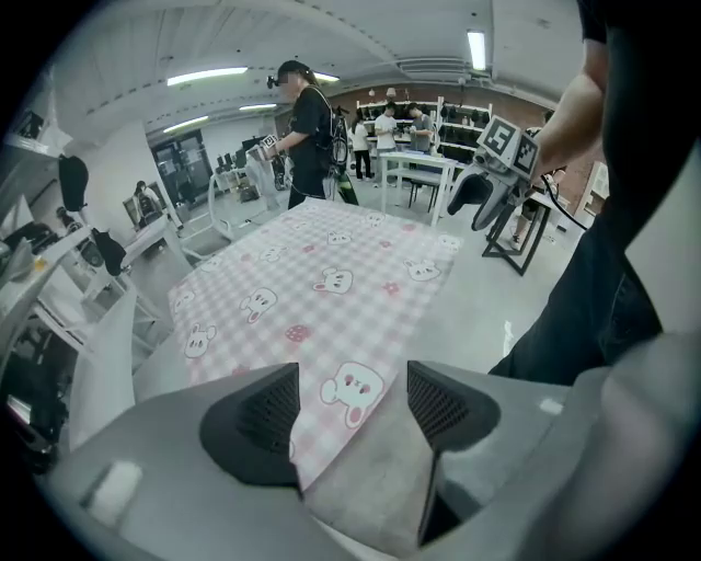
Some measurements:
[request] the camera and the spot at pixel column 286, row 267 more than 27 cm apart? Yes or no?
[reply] yes
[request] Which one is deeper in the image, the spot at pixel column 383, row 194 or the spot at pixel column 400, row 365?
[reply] spot at pixel column 383, row 194
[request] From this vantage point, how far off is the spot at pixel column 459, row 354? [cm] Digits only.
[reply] 82.4
